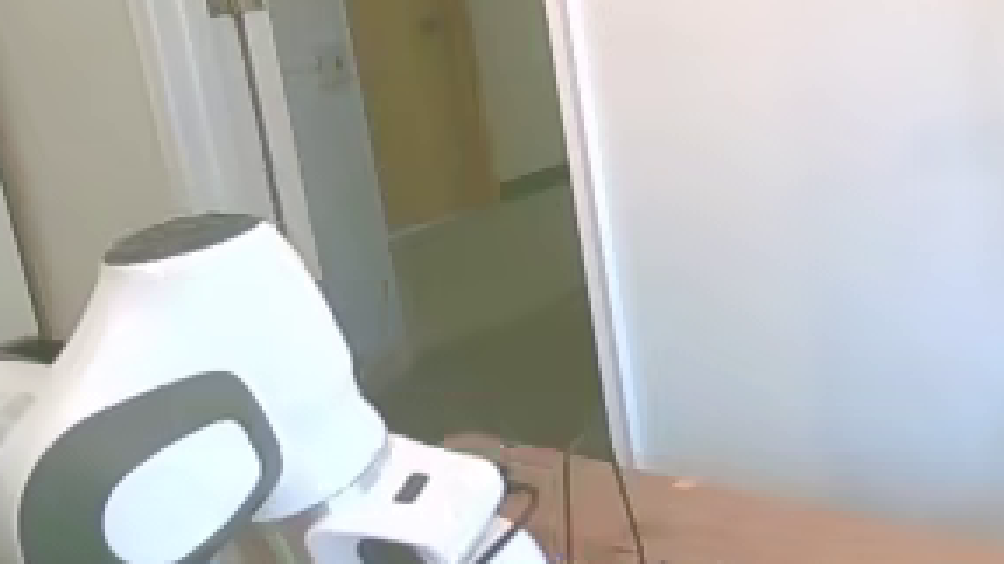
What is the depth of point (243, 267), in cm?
58.2
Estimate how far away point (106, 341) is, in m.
0.558
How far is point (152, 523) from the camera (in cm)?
54.1
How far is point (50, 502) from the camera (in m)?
0.521
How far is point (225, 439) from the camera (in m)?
0.560
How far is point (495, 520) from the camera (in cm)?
65.2
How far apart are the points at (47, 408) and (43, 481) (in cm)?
3.4
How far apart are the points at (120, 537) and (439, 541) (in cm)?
13.6
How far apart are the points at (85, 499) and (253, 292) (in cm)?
10.9
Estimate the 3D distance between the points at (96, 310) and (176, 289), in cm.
3.5
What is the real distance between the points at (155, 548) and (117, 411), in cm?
5.6
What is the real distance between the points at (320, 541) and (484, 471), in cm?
8.1
